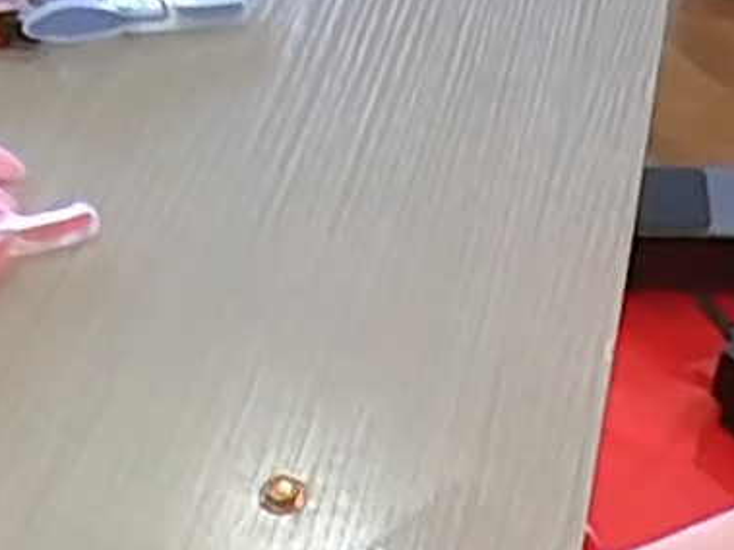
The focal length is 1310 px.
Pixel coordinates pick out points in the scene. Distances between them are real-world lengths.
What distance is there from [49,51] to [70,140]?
0.179 feet

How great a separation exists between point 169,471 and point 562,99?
178 mm

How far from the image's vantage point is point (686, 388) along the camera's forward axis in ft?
2.380

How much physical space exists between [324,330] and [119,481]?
0.072 meters

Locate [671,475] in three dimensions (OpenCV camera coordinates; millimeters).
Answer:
(165, 109, 723)

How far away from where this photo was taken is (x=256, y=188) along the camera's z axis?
1.350 feet

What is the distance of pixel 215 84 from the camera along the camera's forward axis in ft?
1.487

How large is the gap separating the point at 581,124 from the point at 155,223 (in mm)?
136

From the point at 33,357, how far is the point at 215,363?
0.178 ft

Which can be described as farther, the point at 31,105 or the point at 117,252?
the point at 31,105

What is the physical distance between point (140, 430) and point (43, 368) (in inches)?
1.57

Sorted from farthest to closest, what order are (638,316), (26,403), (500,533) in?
(638,316) > (26,403) > (500,533)

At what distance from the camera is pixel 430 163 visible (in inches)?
16.13

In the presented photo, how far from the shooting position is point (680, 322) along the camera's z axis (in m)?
0.723

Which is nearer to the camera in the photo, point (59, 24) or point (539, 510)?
point (539, 510)

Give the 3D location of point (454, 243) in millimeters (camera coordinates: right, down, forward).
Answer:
(25, -9, 387)

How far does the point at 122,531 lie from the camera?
1.061ft

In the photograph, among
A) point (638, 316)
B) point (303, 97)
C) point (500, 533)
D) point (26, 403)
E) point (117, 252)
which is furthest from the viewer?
point (638, 316)

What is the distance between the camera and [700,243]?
0.710 m

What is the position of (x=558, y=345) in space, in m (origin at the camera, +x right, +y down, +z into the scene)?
(0.051, 0.019, 0.354)

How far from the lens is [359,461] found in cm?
33.2

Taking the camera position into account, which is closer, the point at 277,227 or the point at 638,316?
the point at 277,227

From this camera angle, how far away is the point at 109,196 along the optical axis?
0.414m
